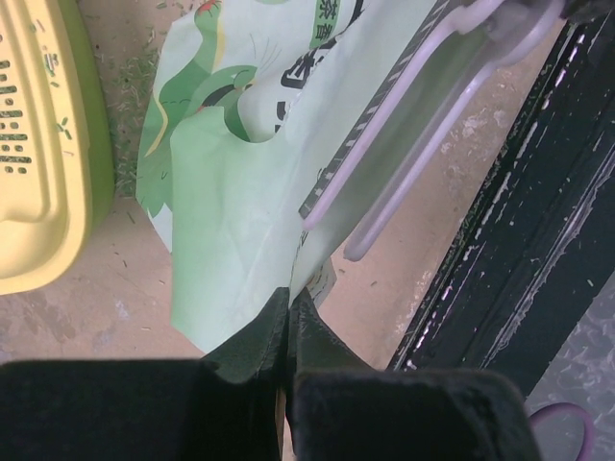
Estimate depth: pixel 563,84. Answer in millimetres. Roughly is fine. Use a full sentence. Answer: Pixel 563,84 lies at roughly 266 millimetres from the camera.
Next: depth of pixel 167,306 minus depth of pixel 475,48. Answer in millimetres. Roughly is fine. Use a full sentence. Answer: Taking pixel 475,48 as the reference, pixel 167,306 is farther away by 252 millimetres.
what depth is pixel 67,173 at
Answer in millimetres. Roughly is fine. Use a full sentence. Answer: The camera is separated from pixel 67,173 by 229 millimetres.
is pixel 381,408 behind pixel 170,110 depth-wise Answer: no
Quick check: how far is pixel 563,84 from pixel 475,48? Answer in millimetres. Roughly is fine. Use a full sentence. Answer: As the crow flies, pixel 563,84 to pixel 475,48 is 235 millimetres.
From where this photo was taken, how far away is pixel 49,201? Answer in millimetres. Roughly is fine. Use a full sentence. Answer: The camera depth at pixel 49,201 is 227 millimetres.
